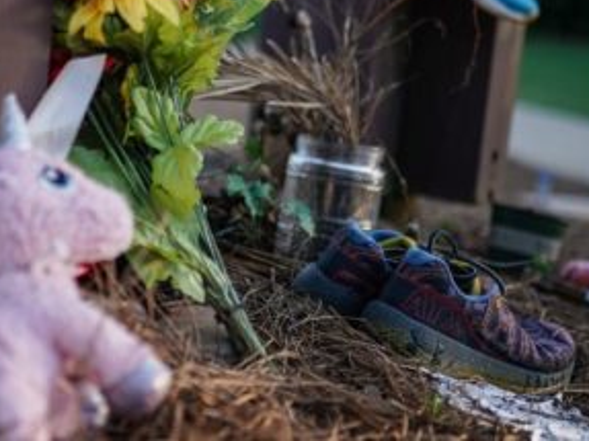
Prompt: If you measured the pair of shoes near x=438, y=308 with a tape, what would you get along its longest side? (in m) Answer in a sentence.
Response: It's 0.27 metres long.

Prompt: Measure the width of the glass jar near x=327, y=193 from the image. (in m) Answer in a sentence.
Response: I'd say 0.12 metres.

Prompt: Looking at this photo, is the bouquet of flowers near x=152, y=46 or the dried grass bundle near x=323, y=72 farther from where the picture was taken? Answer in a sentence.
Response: It would be the dried grass bundle.

